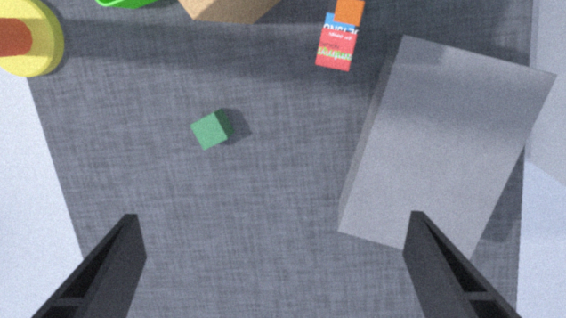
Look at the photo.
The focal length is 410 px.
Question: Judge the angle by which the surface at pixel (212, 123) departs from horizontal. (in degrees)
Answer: 1

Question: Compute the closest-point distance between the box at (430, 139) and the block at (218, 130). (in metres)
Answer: 0.14

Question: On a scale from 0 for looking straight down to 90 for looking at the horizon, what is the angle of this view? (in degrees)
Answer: 19

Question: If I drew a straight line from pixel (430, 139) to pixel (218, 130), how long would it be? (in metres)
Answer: 0.22

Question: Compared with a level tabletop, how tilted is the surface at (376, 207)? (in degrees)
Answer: 0

